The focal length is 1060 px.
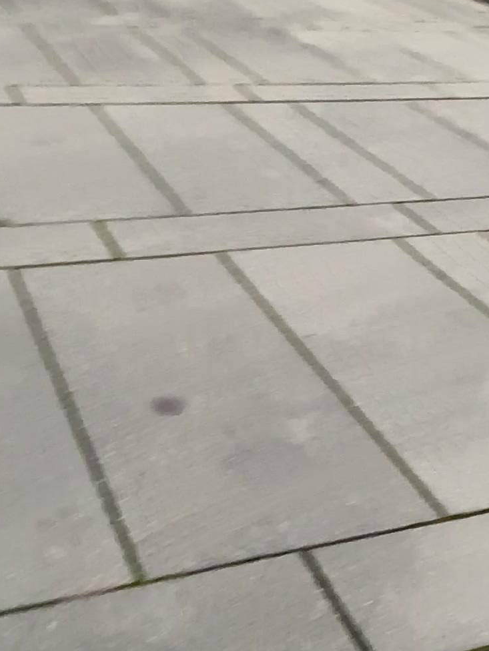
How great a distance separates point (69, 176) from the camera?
180 inches

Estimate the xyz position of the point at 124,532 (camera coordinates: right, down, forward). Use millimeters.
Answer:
(-268, 463, 2458)

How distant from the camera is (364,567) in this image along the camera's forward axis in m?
2.40

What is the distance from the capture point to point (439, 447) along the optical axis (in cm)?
287

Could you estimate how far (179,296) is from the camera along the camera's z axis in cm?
360

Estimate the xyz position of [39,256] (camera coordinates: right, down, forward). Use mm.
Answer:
(-723, -244, 3810)

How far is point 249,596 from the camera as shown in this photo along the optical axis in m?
2.29

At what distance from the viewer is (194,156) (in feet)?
16.1

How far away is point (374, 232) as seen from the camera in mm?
4258

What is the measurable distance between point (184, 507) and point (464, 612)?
2.28 feet

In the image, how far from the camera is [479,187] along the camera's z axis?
4837mm

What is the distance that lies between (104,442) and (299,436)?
514mm

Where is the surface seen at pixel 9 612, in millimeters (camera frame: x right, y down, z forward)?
(-468, 571, 2213)

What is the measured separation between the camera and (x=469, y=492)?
269 centimetres
